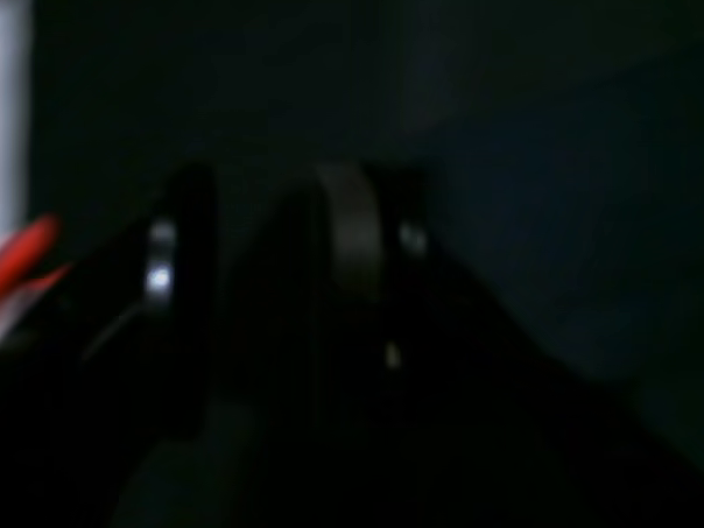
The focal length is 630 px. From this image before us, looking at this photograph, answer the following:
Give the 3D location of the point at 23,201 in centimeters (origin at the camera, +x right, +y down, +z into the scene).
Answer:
(-18.1, -3.5, 33.0)

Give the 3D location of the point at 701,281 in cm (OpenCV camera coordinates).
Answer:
(11.0, 0.5, 21.5)

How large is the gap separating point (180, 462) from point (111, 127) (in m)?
0.17

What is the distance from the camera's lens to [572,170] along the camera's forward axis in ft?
0.77

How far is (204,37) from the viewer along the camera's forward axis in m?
0.30

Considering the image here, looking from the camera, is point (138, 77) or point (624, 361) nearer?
point (624, 361)

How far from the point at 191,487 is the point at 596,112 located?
8.73 inches

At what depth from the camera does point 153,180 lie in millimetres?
301

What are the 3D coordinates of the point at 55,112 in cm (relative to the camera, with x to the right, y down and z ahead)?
(-16.2, -8.2, 32.7)

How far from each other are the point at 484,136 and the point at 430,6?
60 mm

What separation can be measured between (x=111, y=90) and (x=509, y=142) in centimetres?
20.2

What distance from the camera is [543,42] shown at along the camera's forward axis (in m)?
0.24

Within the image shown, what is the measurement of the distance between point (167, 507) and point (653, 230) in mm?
225

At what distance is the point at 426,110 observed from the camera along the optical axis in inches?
10.09

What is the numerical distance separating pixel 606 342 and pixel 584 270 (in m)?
0.03

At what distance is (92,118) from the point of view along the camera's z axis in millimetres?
318

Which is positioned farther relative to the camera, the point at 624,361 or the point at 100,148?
the point at 100,148

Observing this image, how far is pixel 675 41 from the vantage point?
225 mm

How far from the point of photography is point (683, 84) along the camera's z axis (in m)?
0.22

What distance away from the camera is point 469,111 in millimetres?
250
